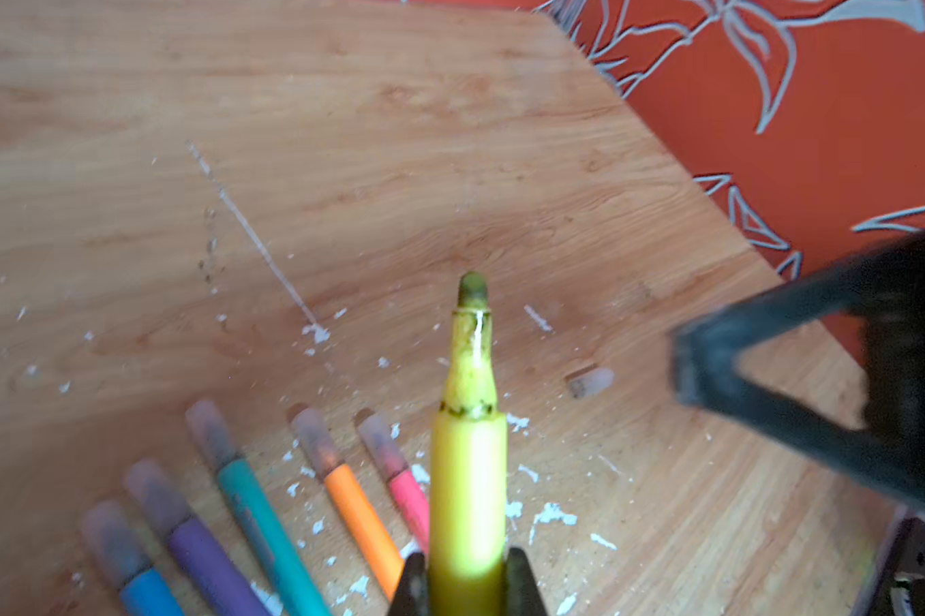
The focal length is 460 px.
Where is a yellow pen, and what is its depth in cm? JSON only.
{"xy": [467, 510], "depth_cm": 8.3}
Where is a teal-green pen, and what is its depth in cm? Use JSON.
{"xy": [266, 535], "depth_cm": 22.1}
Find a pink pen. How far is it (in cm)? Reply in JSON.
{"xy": [375, 436], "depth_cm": 26.9}
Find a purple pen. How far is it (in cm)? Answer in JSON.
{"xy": [194, 546], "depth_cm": 21.0}
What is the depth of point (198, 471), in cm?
23.5
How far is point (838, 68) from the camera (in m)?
0.54
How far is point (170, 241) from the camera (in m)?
0.29
